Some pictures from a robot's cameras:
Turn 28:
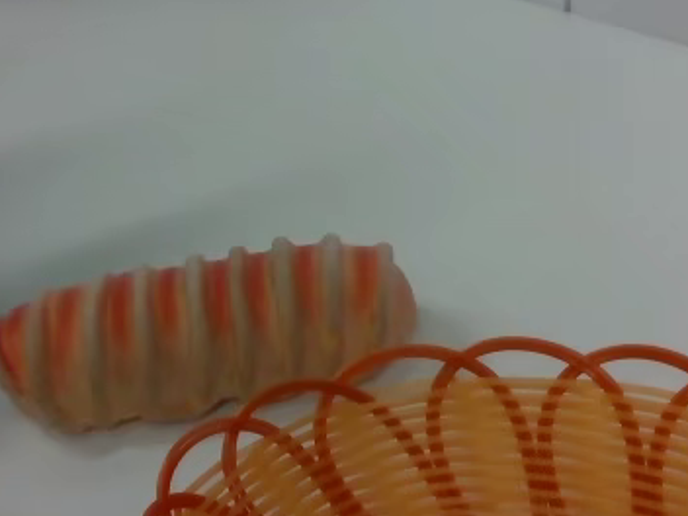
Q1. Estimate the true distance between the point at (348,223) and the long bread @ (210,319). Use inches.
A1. Straight line: 5.6 in.

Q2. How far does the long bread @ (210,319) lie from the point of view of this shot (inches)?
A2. Somewhere near 15.6 in.

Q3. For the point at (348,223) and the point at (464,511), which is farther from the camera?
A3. The point at (348,223) is further away.

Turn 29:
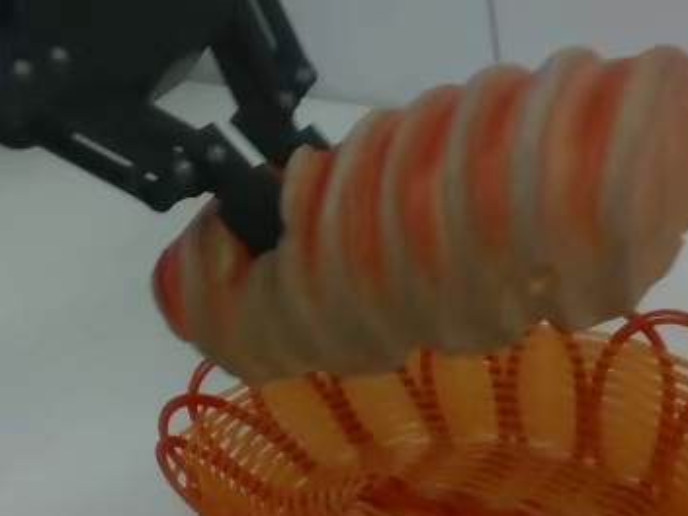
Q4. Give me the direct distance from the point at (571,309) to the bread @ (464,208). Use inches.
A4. Approximately 1.4 in.

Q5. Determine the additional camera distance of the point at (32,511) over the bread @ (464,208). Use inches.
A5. 7.1 in, approximately.

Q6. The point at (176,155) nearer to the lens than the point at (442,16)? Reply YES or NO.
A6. YES

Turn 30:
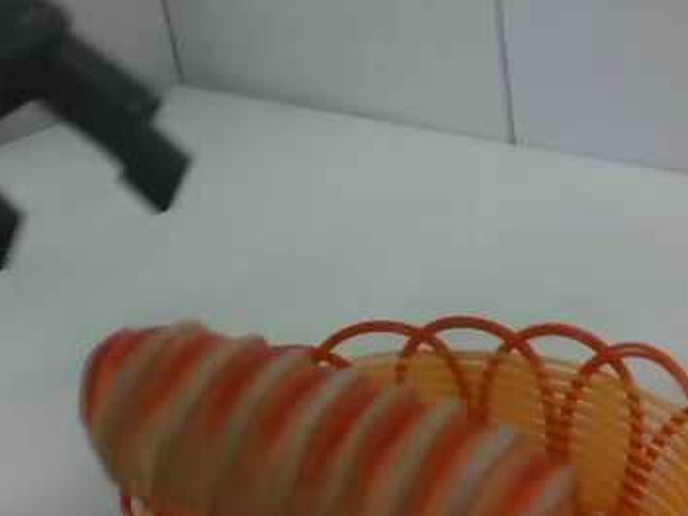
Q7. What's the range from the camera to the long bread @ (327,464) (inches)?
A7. That's 12.8 in.

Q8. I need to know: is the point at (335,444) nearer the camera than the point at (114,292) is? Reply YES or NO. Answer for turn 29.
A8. YES

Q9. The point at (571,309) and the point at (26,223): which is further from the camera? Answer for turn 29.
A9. Farther: the point at (26,223)

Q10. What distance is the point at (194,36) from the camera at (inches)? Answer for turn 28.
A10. The depth is 30.7 in.

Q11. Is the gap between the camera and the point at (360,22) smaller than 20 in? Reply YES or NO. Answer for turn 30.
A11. NO

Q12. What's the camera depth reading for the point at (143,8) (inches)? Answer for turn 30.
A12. The depth is 40.1 in.

